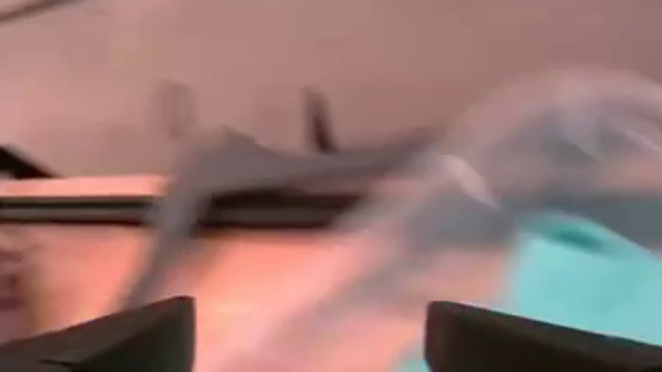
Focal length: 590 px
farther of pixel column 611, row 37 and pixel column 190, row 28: Pixel column 190, row 28
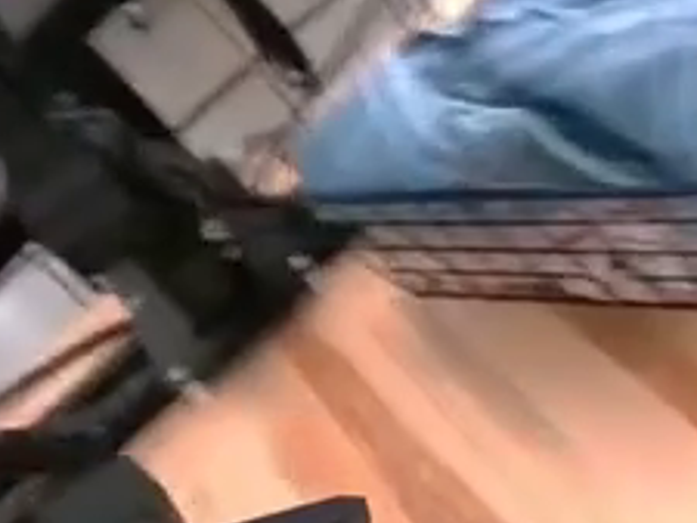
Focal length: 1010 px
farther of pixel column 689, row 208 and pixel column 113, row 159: Pixel column 113, row 159
